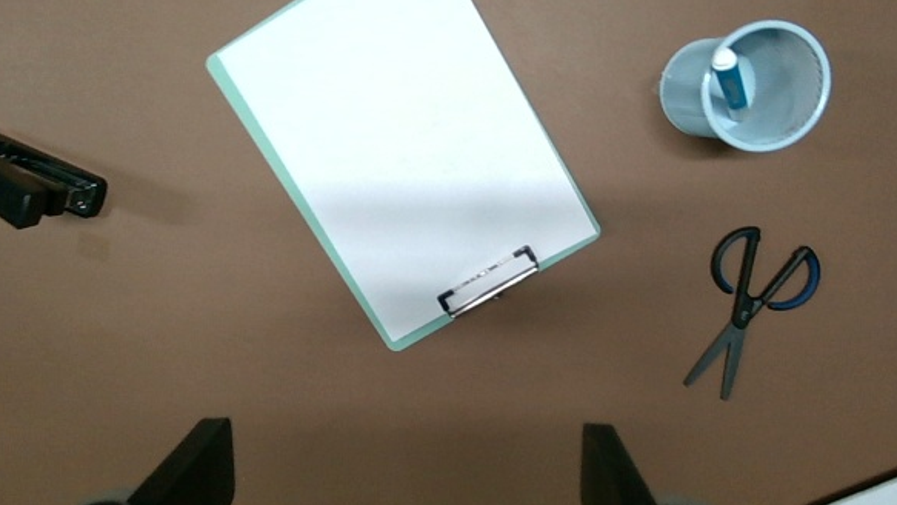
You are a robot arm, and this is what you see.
Find a blue marker and give the pixel. If it isn't there, say 'null'.
=> (730,80)
